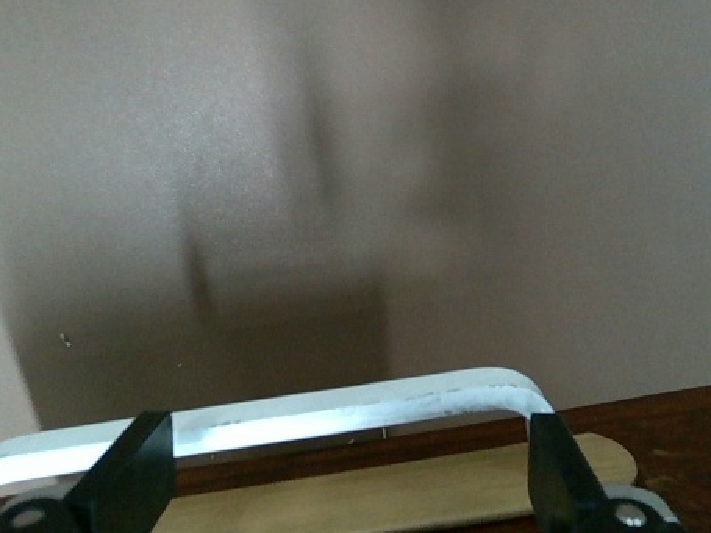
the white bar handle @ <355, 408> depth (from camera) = 16 cm
